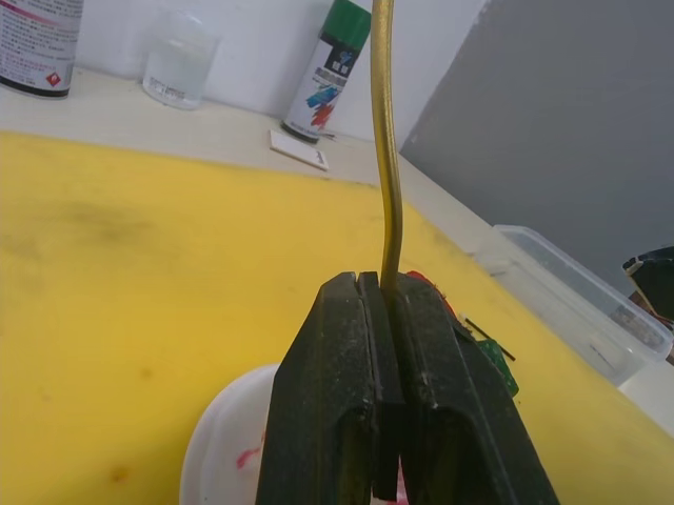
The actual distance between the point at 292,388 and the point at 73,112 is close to 409 millimetres.
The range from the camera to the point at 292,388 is 62 millimetres.
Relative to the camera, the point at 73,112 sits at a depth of 366 millimetres.
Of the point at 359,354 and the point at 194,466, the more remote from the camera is the point at 194,466.
